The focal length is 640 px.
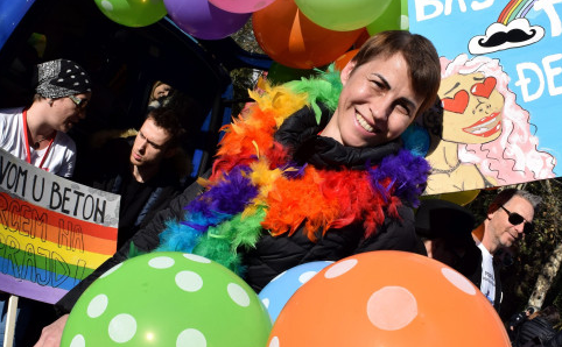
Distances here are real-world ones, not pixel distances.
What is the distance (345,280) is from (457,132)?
3.81 ft

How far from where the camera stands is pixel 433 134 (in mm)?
2343

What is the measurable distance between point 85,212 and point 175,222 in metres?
1.10

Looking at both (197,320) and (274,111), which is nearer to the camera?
(197,320)

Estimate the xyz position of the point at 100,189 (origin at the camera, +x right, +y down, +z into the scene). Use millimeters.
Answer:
(-932, 79, 3406)

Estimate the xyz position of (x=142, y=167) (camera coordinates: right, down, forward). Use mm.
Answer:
(-731, -36, 3464)

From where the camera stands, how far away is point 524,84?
7.26 feet

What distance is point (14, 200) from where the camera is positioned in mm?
2695

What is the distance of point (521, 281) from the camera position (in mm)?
11948

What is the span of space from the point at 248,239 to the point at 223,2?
105 cm

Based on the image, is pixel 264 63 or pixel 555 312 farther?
pixel 555 312

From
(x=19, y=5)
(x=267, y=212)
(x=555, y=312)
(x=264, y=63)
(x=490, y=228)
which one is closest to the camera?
(x=267, y=212)

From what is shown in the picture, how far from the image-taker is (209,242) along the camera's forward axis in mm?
1986

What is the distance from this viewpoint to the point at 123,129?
13.2 feet

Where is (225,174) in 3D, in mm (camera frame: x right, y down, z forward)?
(-176, 1, 2074)

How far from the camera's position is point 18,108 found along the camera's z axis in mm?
3045

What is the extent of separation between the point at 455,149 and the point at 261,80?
0.74m

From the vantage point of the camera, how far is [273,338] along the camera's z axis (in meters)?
1.38

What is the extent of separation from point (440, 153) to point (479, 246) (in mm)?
1168

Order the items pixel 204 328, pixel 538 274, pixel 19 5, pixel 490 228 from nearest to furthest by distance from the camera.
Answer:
pixel 204 328 < pixel 19 5 < pixel 490 228 < pixel 538 274

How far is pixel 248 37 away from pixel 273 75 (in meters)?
8.61

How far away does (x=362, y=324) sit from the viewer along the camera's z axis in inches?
48.5

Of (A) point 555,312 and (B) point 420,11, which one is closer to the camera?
(B) point 420,11
